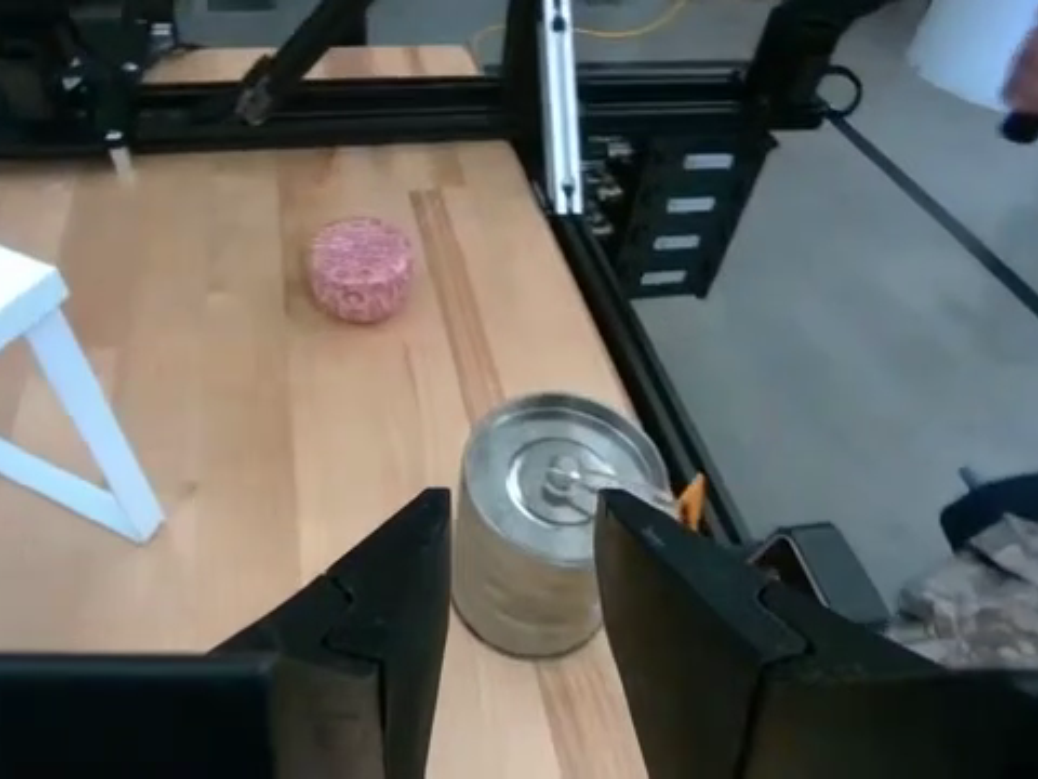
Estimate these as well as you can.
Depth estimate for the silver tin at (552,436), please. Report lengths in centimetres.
27.2 centimetres.

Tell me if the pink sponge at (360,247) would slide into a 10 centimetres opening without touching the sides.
Yes.

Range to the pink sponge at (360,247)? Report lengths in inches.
16.3 inches.

